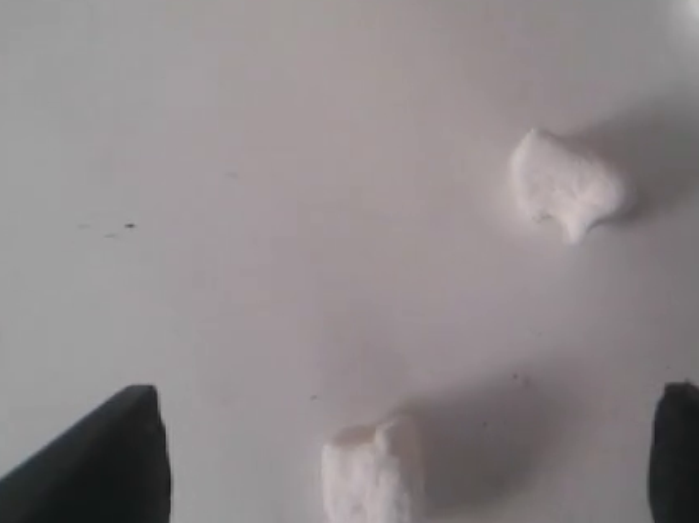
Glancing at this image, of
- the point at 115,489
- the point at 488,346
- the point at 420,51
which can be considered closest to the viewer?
the point at 115,489

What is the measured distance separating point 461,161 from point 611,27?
0.055 m

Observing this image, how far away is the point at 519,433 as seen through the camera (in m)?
0.182

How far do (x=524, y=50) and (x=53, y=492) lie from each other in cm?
16.2

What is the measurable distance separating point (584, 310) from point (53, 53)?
15.4cm

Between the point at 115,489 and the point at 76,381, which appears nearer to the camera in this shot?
the point at 115,489

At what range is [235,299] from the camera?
0.199 m

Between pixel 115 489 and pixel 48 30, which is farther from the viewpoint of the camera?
pixel 48 30

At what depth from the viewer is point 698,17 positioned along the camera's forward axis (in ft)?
0.672

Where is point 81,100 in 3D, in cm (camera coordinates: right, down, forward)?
(-7.0, -4.2, 21.7)

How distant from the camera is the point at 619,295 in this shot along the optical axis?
0.620 feet

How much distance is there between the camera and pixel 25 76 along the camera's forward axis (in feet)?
0.720

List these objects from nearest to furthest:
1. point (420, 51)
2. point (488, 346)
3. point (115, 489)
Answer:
point (115, 489), point (488, 346), point (420, 51)

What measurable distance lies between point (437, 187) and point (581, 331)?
0.050 metres

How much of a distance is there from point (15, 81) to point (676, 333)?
180mm

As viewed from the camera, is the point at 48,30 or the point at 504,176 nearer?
the point at 504,176

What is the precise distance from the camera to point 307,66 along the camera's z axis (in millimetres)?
216

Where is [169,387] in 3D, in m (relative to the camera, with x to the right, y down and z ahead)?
(-0.042, 0.029, 0.194)

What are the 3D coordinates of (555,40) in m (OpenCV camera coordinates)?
(0.054, -0.058, 0.207)

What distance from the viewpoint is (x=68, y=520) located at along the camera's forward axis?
0.090 meters

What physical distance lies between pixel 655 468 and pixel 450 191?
0.098 meters

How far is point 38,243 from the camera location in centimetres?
20.6

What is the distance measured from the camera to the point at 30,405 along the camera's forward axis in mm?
195
